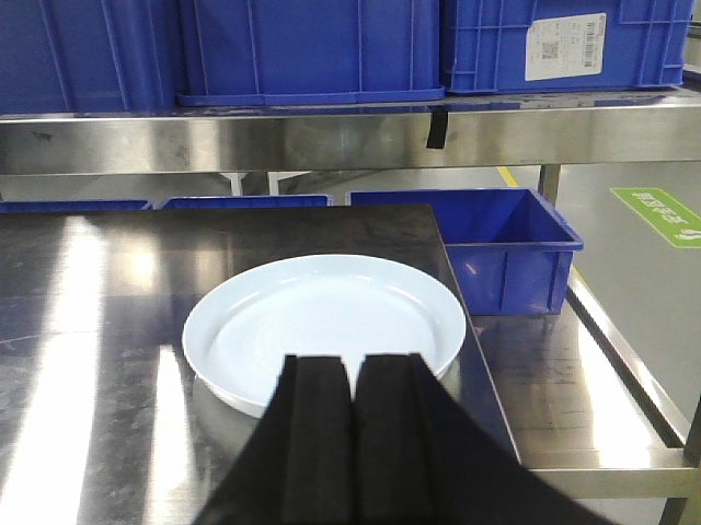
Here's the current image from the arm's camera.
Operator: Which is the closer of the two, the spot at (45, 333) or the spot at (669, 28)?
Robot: spot at (45, 333)
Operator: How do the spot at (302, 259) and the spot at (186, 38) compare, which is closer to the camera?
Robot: spot at (302, 259)
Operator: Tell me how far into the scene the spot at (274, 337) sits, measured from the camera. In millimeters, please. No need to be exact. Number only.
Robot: 381
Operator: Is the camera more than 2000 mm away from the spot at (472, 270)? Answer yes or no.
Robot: No
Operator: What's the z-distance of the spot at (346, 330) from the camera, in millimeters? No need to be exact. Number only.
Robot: 384
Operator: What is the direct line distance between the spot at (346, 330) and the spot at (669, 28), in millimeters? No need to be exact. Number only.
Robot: 592
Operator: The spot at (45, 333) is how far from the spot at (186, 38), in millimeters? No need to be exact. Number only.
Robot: 428
